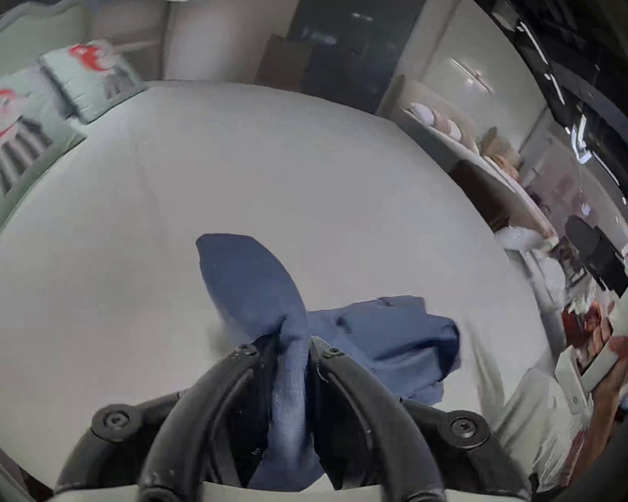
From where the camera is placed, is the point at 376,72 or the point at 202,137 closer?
the point at 202,137

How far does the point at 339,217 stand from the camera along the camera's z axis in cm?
40.0

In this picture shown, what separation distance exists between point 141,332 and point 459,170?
221.9cm

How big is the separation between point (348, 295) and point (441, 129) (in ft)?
9.880

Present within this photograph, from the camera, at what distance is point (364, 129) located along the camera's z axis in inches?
34.25

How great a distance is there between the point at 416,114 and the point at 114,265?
10.222ft

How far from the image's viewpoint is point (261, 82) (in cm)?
137.1

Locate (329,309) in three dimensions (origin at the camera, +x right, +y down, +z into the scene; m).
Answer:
(0.020, 0.075, 0.273)

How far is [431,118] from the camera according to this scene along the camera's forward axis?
217.7cm

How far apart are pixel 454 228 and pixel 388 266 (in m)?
0.353

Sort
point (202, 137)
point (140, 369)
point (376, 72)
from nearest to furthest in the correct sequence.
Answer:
point (140, 369), point (202, 137), point (376, 72)

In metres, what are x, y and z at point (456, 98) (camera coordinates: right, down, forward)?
(2.288, -2.341, 2.409)

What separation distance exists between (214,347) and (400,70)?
338.0 cm

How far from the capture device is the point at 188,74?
161.3cm

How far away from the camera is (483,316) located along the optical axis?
1.219ft

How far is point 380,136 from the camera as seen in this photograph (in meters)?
0.887

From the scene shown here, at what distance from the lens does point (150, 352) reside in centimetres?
17.1

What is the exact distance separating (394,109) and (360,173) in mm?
2690

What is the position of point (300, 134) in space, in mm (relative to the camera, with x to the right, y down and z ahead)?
(-35, -353, 603)

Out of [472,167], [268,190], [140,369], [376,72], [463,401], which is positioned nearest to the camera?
[140,369]

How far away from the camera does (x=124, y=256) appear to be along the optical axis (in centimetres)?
21.9

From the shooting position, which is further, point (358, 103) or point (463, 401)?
point (358, 103)

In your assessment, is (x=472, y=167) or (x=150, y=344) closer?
(x=150, y=344)
